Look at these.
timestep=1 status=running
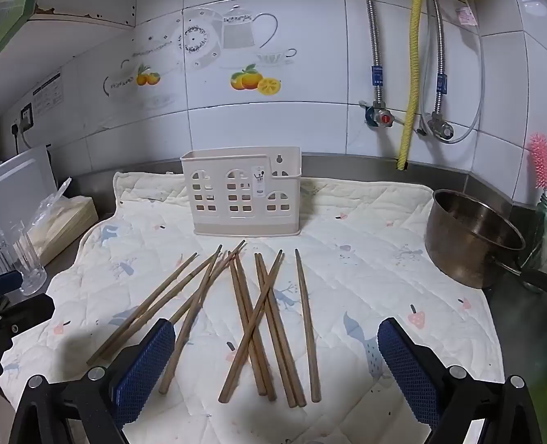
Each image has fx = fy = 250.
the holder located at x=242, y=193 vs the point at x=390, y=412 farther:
the holder located at x=242, y=193
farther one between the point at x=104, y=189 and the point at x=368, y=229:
the point at x=104, y=189
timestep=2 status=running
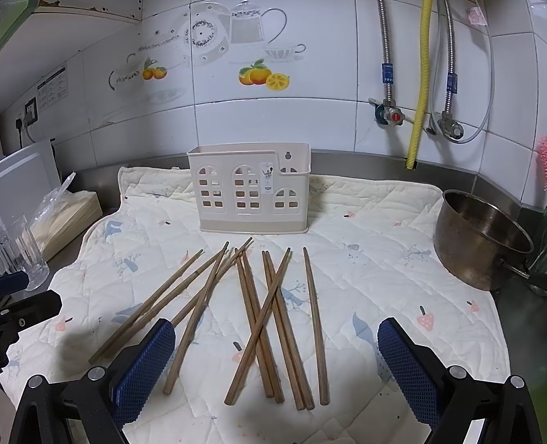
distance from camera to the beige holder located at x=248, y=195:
398 millimeters
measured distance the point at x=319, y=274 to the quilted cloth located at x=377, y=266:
91 millimeters
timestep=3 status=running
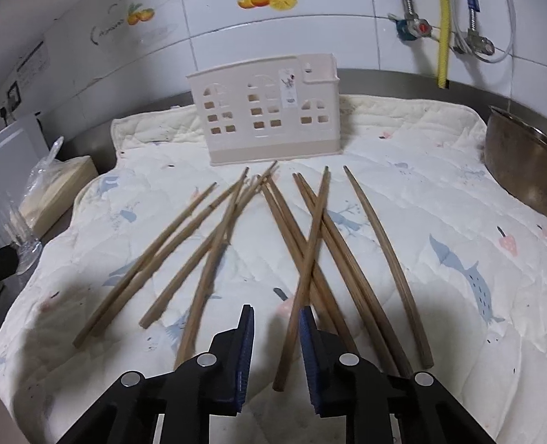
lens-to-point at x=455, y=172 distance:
270 millimeters
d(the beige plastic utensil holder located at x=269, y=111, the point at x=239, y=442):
332 millimeters
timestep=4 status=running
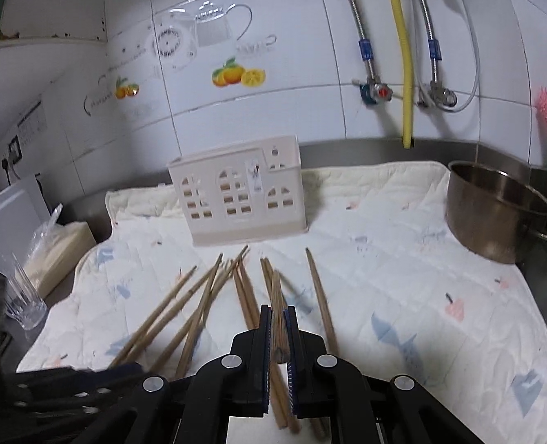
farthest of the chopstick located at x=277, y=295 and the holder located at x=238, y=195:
the holder
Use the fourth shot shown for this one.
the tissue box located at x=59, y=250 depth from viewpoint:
419 millimeters
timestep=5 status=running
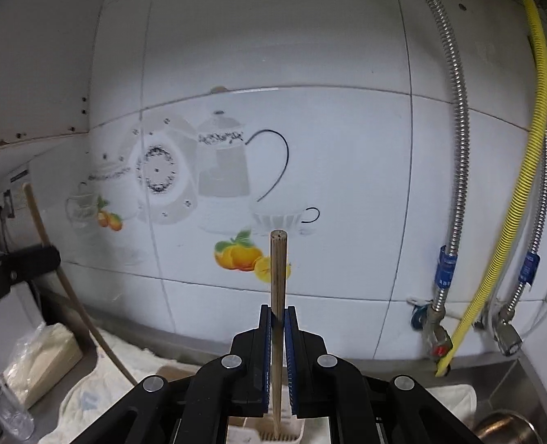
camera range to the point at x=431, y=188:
241 millimeters
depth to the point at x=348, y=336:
317 millimeters
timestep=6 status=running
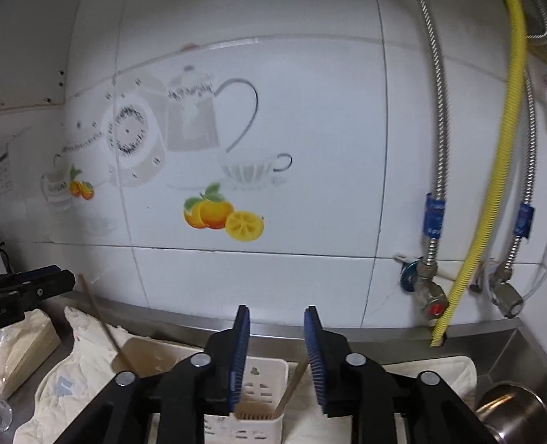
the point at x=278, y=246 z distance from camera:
293 millimeters
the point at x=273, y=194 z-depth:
274 millimeters
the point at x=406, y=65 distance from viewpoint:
205 millimeters
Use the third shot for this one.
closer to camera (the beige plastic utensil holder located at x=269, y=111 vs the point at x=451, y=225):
the point at x=451, y=225
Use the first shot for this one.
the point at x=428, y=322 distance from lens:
244 millimeters
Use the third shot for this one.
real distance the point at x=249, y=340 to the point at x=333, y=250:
108 millimeters
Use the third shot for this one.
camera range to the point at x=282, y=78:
272 millimeters
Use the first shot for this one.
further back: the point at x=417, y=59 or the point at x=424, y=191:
the point at x=424, y=191
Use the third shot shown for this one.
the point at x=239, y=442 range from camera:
89 millimeters
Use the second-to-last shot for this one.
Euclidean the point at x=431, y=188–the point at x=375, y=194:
69 millimeters
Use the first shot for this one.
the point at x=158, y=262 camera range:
374 millimeters
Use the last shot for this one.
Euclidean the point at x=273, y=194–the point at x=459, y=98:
250 millimeters
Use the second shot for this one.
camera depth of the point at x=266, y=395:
181 millimeters
